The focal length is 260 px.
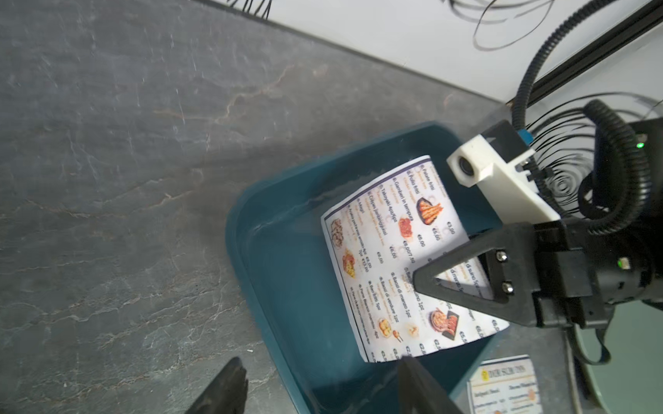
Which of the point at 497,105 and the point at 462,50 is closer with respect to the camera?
the point at 462,50

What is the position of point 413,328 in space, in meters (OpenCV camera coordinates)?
(0.065, 0.091, 0.204)

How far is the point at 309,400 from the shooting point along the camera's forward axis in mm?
245

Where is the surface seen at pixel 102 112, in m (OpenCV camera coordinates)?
(-0.232, -0.089, 0.255)

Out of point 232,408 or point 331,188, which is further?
point 331,188

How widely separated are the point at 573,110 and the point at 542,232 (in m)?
0.59

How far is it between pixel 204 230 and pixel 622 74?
78.5 centimetres

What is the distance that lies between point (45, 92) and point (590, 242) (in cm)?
47.7

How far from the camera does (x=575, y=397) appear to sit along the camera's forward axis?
40.9cm

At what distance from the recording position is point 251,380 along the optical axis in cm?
23.4

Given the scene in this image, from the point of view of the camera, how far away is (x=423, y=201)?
22.2cm

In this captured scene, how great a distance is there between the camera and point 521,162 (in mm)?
219

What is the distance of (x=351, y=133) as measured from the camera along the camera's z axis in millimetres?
394

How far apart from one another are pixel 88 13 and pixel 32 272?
26.7 centimetres

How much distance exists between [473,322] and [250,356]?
19.6 cm

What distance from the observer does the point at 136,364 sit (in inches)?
7.97

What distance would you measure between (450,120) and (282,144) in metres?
0.36

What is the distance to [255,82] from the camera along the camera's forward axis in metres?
0.35

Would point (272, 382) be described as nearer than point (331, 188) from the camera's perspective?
Yes

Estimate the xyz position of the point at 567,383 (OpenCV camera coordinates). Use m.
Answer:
(0.378, 0.265, 0.420)

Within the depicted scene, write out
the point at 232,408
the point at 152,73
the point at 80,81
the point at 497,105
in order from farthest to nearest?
the point at 497,105, the point at 152,73, the point at 80,81, the point at 232,408

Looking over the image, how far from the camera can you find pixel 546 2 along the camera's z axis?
0.47 meters

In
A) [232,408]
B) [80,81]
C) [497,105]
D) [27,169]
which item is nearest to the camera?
[232,408]
